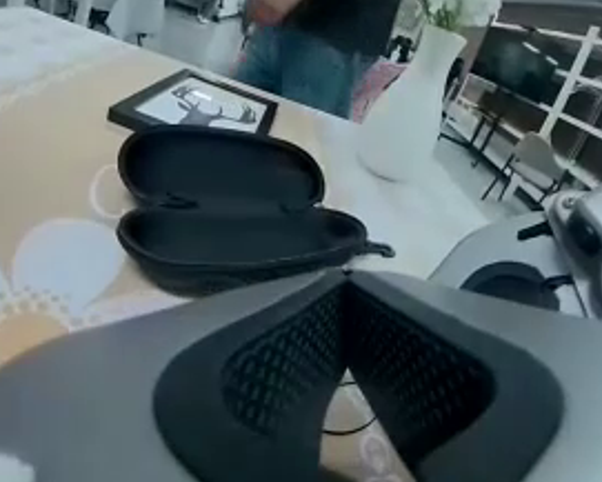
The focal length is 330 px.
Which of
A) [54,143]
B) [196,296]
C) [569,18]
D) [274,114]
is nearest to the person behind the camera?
[196,296]

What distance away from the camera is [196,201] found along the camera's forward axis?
0.242m

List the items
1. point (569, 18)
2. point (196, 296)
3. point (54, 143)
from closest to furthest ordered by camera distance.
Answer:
point (196, 296) < point (54, 143) < point (569, 18)

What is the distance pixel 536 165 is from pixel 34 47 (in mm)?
3145

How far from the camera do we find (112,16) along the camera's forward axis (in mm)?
1757

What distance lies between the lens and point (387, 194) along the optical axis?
398 millimetres

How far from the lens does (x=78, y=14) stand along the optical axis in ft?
4.299

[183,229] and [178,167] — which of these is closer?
[183,229]

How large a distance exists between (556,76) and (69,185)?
4.295 m

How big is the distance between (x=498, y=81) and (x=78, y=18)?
4458mm

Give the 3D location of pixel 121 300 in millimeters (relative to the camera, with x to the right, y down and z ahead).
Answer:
(-98, 37, 186)

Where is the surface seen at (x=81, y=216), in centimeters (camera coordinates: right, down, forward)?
(-14.6, -0.7, 21.2)

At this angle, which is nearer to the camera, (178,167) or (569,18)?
(178,167)

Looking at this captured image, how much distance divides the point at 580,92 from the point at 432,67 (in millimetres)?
4081

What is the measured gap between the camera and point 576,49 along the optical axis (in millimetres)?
2690

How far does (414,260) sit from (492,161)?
4312 mm

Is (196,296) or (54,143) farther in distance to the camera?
(54,143)

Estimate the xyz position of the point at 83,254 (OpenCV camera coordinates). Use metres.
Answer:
(-0.129, 0.016, 0.194)

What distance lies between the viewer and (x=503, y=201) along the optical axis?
3.123m

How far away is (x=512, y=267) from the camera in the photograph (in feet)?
0.509

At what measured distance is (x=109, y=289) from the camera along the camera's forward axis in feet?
0.616

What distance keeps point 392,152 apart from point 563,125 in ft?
13.084

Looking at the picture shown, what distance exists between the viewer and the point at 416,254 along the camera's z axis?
322mm
